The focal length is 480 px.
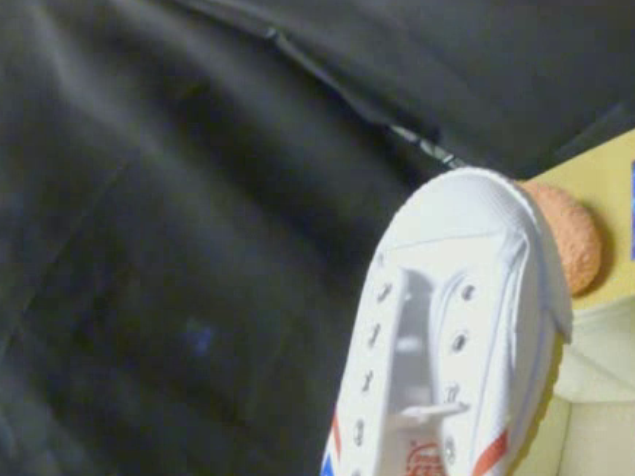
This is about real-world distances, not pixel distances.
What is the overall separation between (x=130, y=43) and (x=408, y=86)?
55.2cm

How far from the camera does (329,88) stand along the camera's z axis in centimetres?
88.5

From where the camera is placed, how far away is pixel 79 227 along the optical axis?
68.4cm

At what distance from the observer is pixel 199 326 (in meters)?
0.680

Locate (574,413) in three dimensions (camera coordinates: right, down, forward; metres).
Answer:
(0.242, 0.194, 0.383)

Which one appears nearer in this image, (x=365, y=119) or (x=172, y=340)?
(x=172, y=340)

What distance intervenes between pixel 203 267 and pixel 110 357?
204 millimetres

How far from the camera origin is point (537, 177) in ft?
2.502

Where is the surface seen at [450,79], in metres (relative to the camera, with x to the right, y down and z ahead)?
(0.206, -0.321, 0.773)

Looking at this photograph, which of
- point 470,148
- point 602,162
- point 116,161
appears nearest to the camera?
point 602,162

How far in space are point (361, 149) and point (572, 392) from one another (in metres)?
0.626

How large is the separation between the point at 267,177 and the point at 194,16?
444 mm

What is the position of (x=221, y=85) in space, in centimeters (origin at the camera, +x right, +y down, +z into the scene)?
(-19.3, -31.7, 83.3)

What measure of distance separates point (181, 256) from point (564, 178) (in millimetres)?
600

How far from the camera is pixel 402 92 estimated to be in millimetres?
838

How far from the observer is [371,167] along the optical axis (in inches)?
33.86

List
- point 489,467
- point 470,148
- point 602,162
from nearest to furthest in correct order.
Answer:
point 489,467 < point 602,162 < point 470,148

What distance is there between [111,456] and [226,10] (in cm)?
87.8

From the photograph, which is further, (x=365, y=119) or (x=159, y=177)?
(x=365, y=119)

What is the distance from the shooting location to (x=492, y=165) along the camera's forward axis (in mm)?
878

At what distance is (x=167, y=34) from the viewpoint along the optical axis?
833 millimetres

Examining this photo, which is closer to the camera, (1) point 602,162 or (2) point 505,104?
(1) point 602,162

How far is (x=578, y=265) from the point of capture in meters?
0.448
